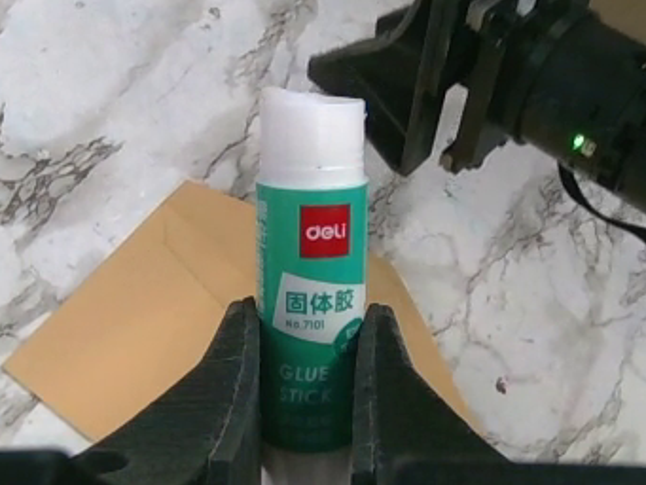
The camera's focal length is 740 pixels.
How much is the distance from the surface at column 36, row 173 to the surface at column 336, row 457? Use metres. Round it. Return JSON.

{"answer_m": 0.29}

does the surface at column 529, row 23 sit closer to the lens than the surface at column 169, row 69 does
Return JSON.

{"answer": true}

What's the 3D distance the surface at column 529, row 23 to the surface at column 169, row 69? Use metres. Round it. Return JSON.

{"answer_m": 0.21}

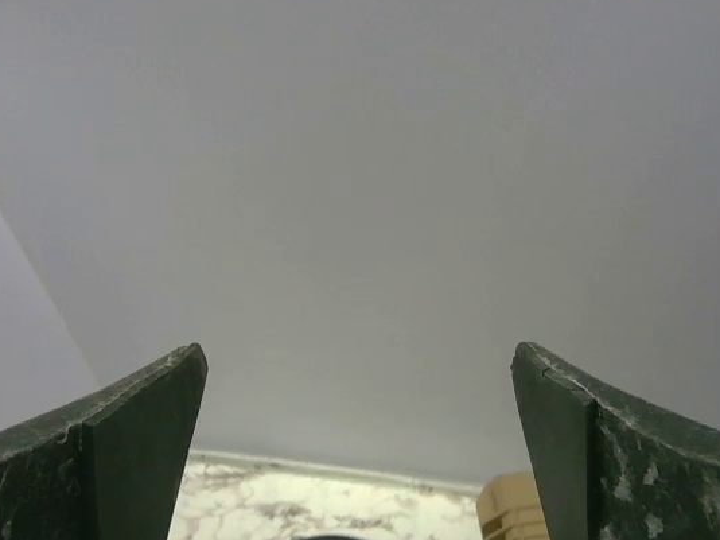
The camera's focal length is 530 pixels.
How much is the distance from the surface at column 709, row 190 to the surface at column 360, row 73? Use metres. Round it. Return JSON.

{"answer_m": 0.40}

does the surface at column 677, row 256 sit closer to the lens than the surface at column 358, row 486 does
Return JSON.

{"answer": true}

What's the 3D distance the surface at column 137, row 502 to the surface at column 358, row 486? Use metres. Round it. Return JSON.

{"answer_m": 0.85}

